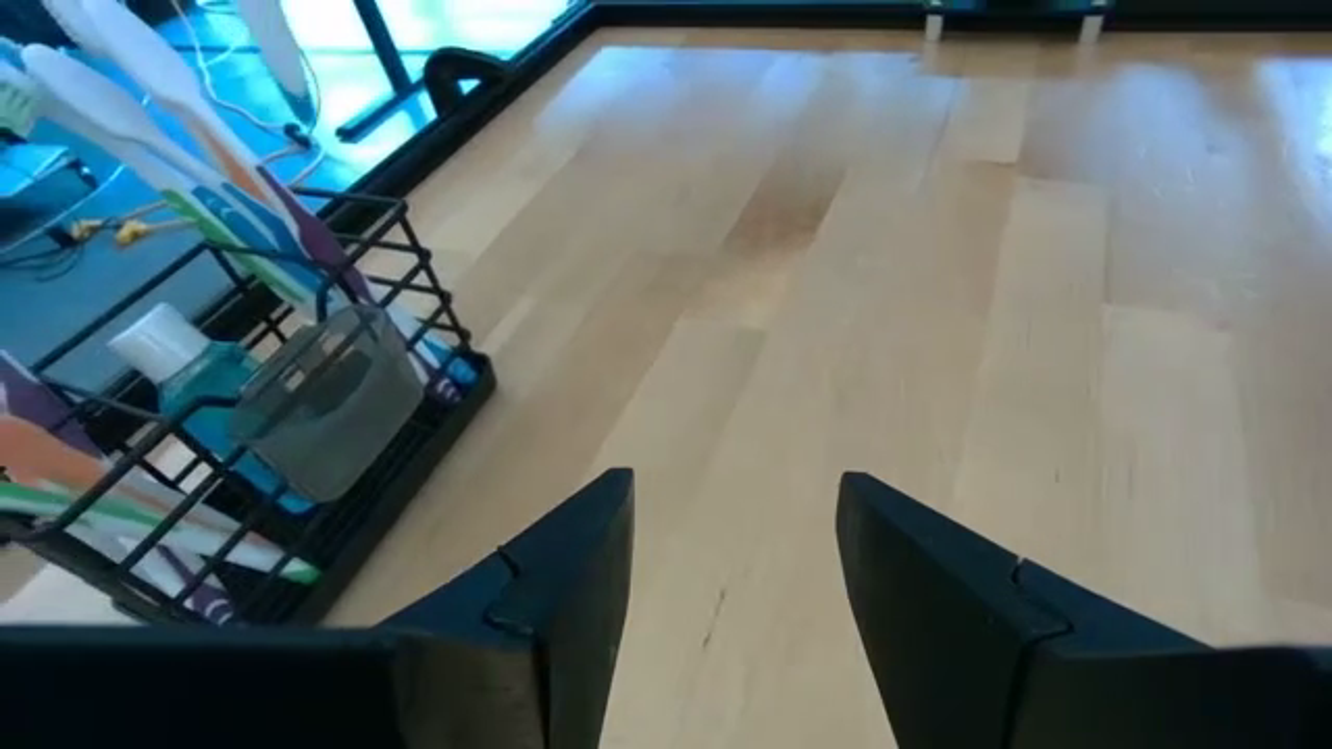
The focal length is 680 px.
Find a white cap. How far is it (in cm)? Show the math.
Pixel: (159, 344)
Endpoints: (136, 367), (184, 318)
Span in the image = sqrt((184 - 136)**2 + (367 - 318)**2) = 69 px
Real span ~ 2.3 cm
Depth = focal length * real span / span in the image = 680 * 2.3 / 69 = 22.7 cm
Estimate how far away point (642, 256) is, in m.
0.384
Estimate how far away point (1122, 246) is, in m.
0.331
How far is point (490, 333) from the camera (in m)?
0.357
